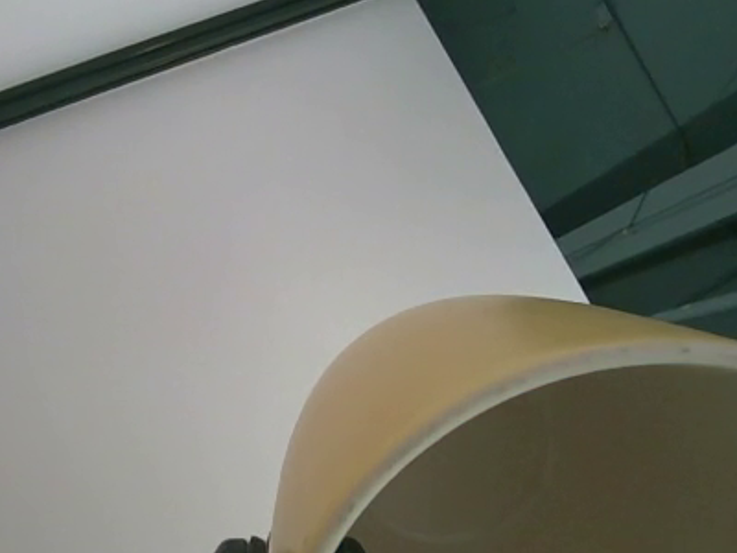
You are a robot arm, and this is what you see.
- What's the camera depth reading for the mug wall at x=327, y=483?
- 3.5 inches.
- Order the surface at x=249, y=314 and the surface at x=647, y=211 by distance to the camera: which is closest?
- The surface at x=249, y=314.
- distance from camera to the surface at x=671, y=452?
- 6.0 inches.
- what depth is the surface at x=717, y=531 at
- 5.8 inches.
- When you look at this photo, can you tell me which of the two, the surface at x=89, y=380 or the surface at x=527, y=135, is positioned farther away from the camera that took it?
- The surface at x=527, y=135.
- I need the actual distance from the surface at x=89, y=380 to the mug wall at x=327, y=483, not the on-screen one.
- 28.8 inches.
- Does the surface at x=290, y=367 fall at a range of less than 20 inches from the camera? True or false?
- False.
